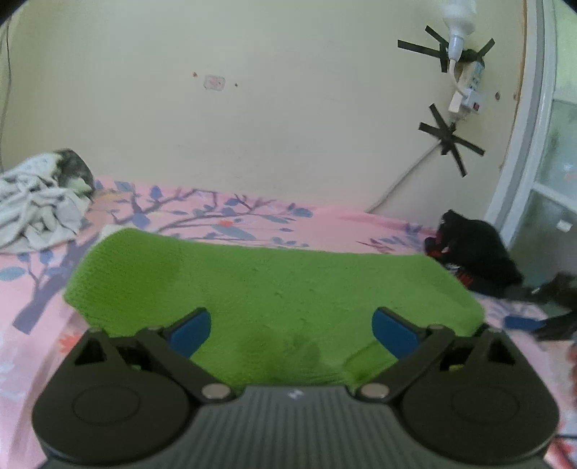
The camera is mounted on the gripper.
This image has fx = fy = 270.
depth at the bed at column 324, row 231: 48.7 centimeters
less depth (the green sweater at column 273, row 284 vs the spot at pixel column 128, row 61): the green sweater at column 273, row 284
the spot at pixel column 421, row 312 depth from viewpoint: 24.4 centimeters
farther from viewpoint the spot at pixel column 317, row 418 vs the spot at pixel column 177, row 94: the spot at pixel column 177, row 94
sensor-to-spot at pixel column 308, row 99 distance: 45.3 centimeters
